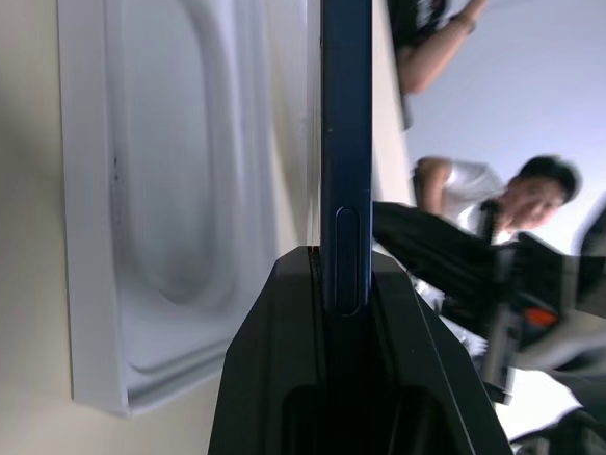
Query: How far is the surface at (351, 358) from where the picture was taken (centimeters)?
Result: 6.5 centimeters.
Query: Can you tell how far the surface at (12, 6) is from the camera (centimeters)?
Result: 10.7 centimeters.
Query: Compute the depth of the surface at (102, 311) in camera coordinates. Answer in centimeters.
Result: 12.2 centimeters.
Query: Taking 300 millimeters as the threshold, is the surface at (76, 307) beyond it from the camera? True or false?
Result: False.
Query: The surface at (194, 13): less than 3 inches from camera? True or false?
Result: False.
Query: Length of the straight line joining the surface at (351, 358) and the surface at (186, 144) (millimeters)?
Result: 128 millimeters.
